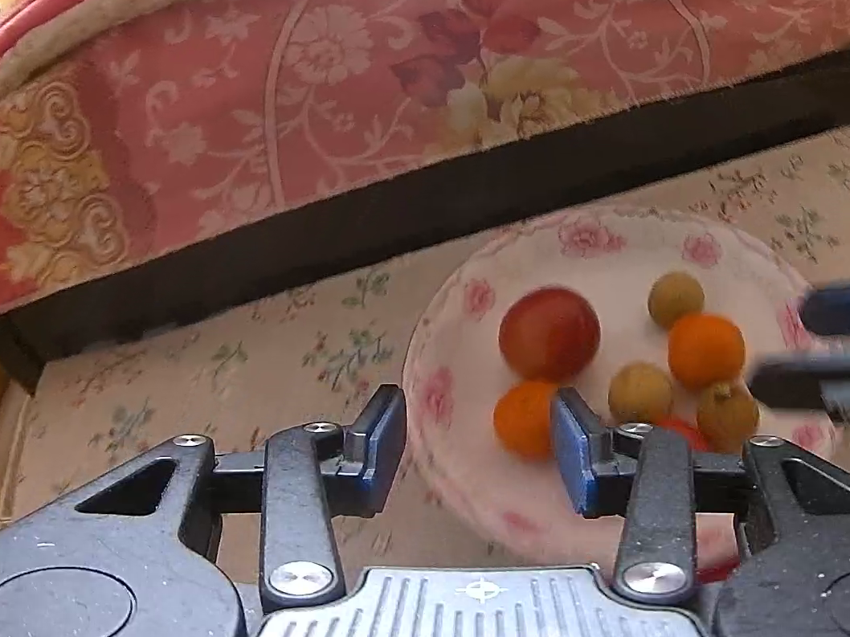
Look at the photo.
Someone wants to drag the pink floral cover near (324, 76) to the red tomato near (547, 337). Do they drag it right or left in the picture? Right
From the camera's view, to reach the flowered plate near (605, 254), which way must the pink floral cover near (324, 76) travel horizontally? Right
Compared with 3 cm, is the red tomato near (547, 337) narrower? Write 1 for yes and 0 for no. 0
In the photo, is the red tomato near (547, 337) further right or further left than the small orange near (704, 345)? Left
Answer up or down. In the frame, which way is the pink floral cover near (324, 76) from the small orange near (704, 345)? Up
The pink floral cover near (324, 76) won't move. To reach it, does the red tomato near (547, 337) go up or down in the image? Up
